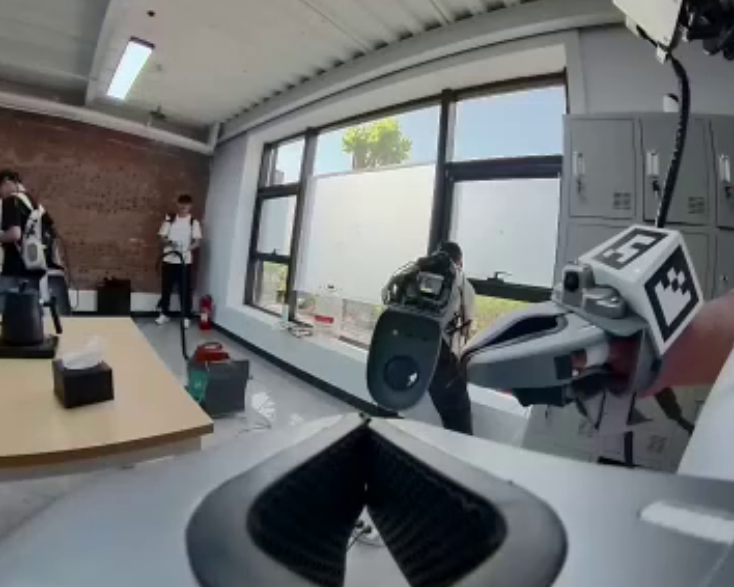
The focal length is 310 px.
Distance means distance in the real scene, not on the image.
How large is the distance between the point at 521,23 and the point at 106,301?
15.795 feet

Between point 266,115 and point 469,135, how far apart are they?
92.47 inches

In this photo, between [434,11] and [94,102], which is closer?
[434,11]

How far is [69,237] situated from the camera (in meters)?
2.894

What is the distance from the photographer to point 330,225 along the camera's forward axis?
3.046 meters

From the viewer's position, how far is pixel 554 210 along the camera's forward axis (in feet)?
5.784

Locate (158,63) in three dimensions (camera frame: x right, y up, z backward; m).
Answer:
(-2.050, 2.223, -2.234)

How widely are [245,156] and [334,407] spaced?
3.183 metres

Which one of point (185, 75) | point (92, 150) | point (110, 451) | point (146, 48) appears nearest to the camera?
point (110, 451)

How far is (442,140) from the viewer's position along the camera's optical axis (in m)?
2.179

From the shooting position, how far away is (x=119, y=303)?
10.624ft

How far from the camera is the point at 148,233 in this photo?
363.6 centimetres

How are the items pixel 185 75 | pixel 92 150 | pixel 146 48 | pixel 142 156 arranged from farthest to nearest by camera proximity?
pixel 142 156 > pixel 92 150 > pixel 185 75 > pixel 146 48

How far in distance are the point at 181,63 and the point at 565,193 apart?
3.382 m

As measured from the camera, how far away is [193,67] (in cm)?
238.4

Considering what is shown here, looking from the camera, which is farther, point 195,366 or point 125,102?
point 125,102

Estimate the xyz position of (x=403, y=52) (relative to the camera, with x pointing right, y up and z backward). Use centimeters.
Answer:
(28.2, 180.1, -195.3)

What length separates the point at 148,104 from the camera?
121.14 inches

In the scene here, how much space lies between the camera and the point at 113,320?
3.671 ft

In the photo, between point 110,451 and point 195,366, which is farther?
point 195,366

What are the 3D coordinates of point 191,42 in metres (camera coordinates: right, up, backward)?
(-1.523, 2.150, -1.991)

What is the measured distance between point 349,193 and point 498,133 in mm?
1453

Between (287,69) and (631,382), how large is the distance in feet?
10.854
